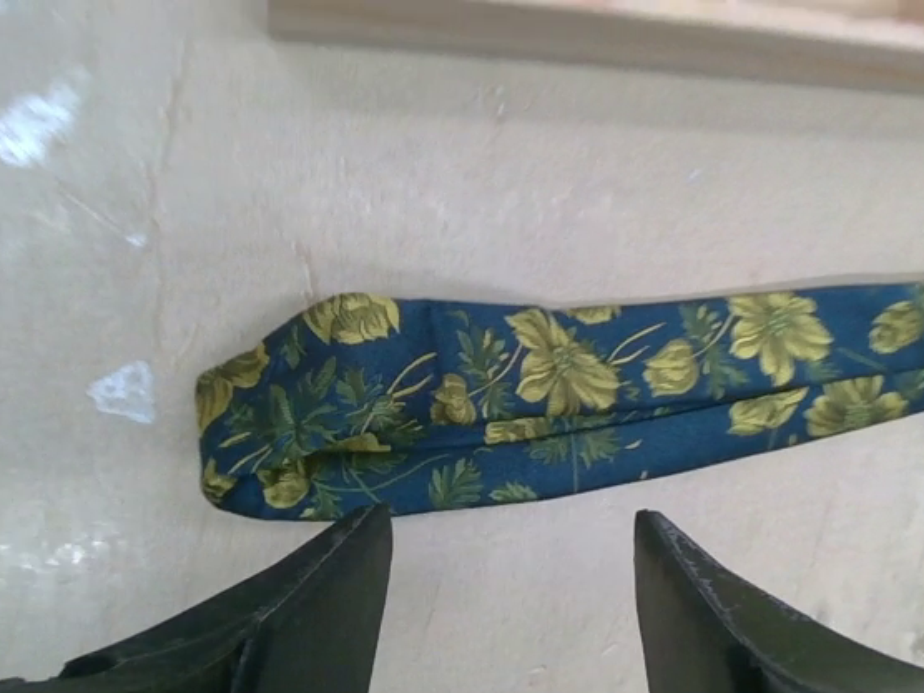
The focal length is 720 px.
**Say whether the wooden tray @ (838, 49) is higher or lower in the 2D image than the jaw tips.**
higher

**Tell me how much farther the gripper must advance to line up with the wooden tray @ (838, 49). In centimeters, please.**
13.9 cm

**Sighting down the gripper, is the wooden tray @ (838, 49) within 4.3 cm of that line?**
no

